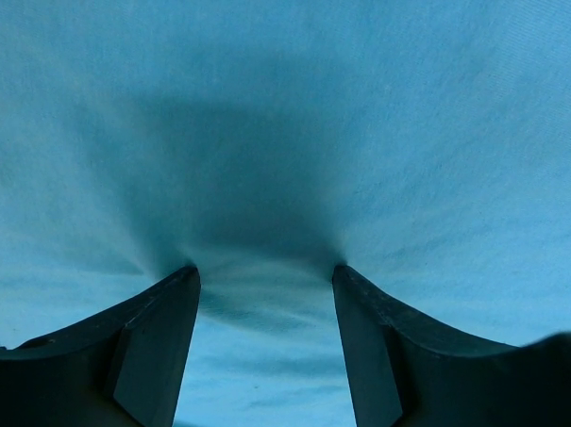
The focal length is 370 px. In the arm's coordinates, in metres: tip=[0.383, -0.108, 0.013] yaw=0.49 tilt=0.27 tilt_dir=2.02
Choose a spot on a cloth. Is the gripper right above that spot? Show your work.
Cloth: pixel (266, 143)
Where the gripper would land: (263, 271)
Error right in the image ≈ 0.003 m
Error up in the image ≈ 0.056 m
Image right, in the arm's axes = (cos(yaw), sin(yaw)) = (cos(0.49), sin(0.49)) = (0.882, 0.471)
Image up, in the arm's axes = (-sin(yaw), cos(yaw)) = (-0.471, 0.882)
Move = error right × image right + error up × image up = 0.003 × (0.882, 0.471) + 0.056 × (-0.471, 0.882) = (-0.024, 0.051) m
New position = tip + move = (0.383, -0.108) + (-0.024, 0.051) = (0.359, -0.057) m
Length of the move = √((-0.024)² + 0.051²) = 0.056 m
Lined up (within 0.02 m)? 0.056 ≥ 0.02, so no
